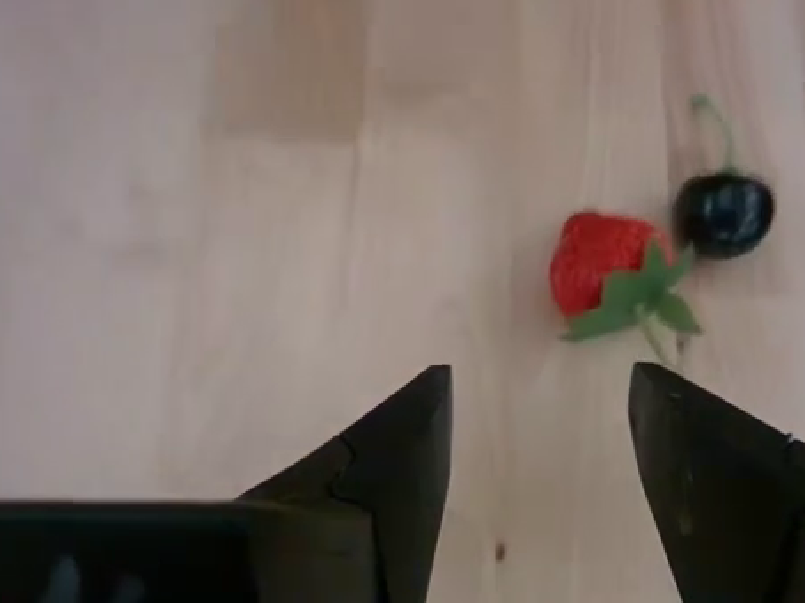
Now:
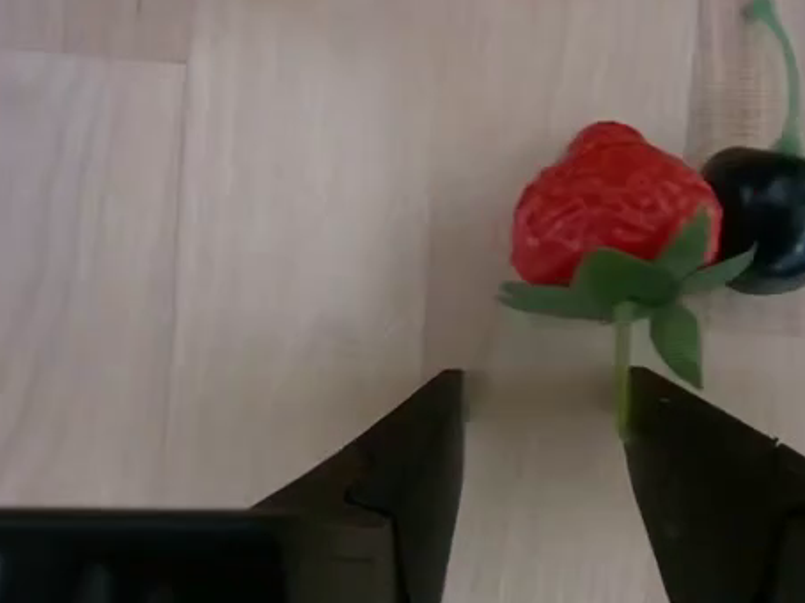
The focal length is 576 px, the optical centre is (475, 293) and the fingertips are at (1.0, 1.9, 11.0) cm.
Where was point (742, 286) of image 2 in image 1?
[710, 255]
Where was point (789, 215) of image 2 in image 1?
[735, 209]
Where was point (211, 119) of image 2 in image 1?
[372, 188]
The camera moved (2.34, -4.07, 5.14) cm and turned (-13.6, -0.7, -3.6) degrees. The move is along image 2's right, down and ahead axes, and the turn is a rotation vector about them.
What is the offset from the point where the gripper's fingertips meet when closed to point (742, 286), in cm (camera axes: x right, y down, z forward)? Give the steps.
Same point in image 1: (710, 255)
Lens distortion: small
Without the rotation = (710, 255) rotated by (13.6, 0.7, 3.6) degrees = (735, 128)
Parallax in y = 128 - 286 = -158 px
Pixels from centre = 128 - 293 = -165 px
Depth = (focal length * move down - pixels from centre * move ahead) / parallax = (576 * (-4.07) - (-165) * 5.14) / (-158) = (-2344.32 - (-848.1)) / (-158) = -1496.22 / (-158) = 9.5 cm
Right of the camera = (x - centre x) * depth / focal length = (742 - 475) * 9.5 / 576 = 4.4 cm
Down from the camera = (y - centre y) * depth / focal length = (286 - 293) * 9.5 / 576 = -0.1 cm
Offset = (right, down, depth) - fingertips = (4.4, -0.1, 9.5) - (1.0, 1.9, 11.0) = (3.4, -2.0, -1.5) cm
Between the fingers? no
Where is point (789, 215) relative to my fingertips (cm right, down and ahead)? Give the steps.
Same point in image 1: (735, 209)
Lens distortion: small
Without the rotation = (735, 209) rotated by (13.6, 0.7, 3.6) degrees = (770, 79)
Parallax in y = 79 - 215 = -136 px
Pixels from centre = 79 - 293 = -214 px
Depth = (focal length * move down - pixels from centre * move ahead) / parallax = (576 * (-4.07) - (-214) * 5.14) / (-136) = (-2344.32 - (-1099.96)) / (-136) = -1244.36 / (-136) = 9.1 cm
Right of the camera = (x - centre x) * depth / focal length = (789 - 475) * 9.1 / 576 = 5.0 cm
Down from the camera = (y - centre y) * depth / focal length = (215 - 293) * 9.1 / 576 = -1.2 cm
Offset = (right, down, depth) - fingertips = (5.0, -1.2, 9.1) - (1.0, 1.9, 11.0) = (4.0, -3.1, -1.9) cm
Between the fingers? no
